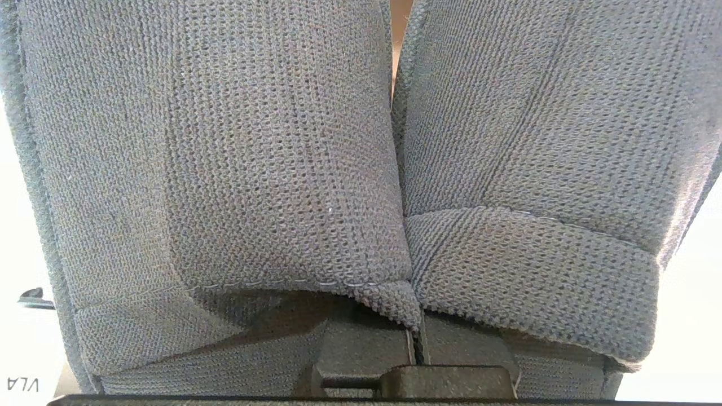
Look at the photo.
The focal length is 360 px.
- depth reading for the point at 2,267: 60.0 cm
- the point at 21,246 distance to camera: 61.0 cm
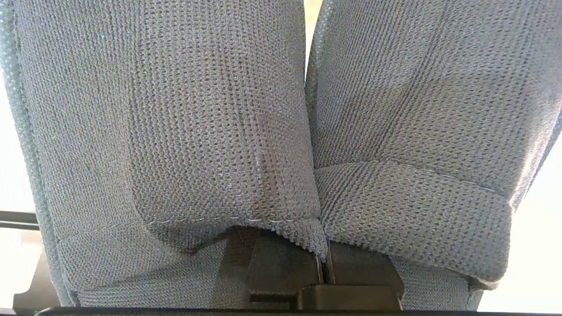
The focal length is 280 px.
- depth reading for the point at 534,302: 57.1 cm
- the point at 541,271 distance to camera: 57.1 cm
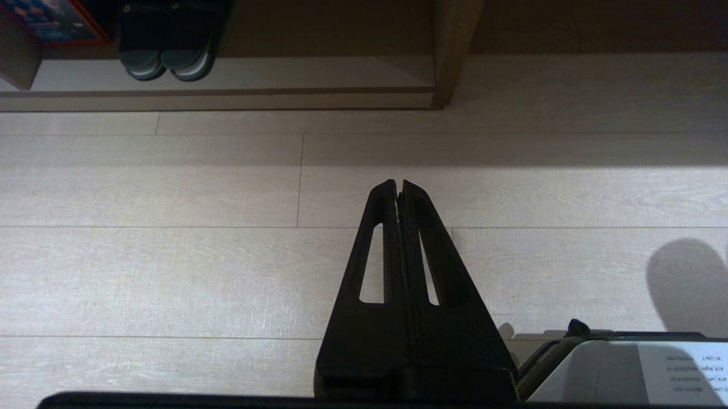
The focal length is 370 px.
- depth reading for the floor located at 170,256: 68.2 cm
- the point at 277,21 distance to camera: 74.7 cm
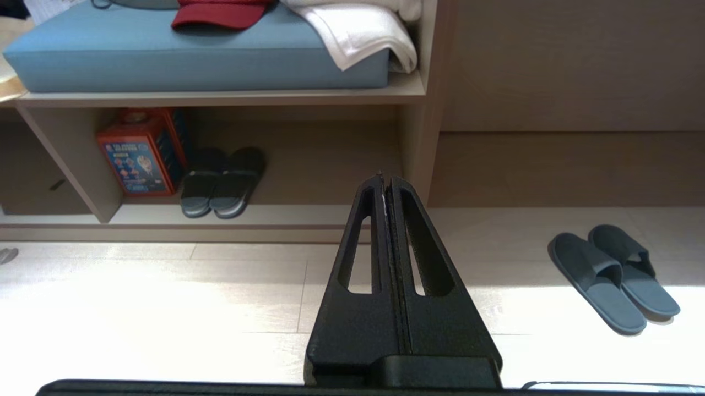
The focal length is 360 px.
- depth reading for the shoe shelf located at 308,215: 93.6 cm
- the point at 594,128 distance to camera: 128.9 cm
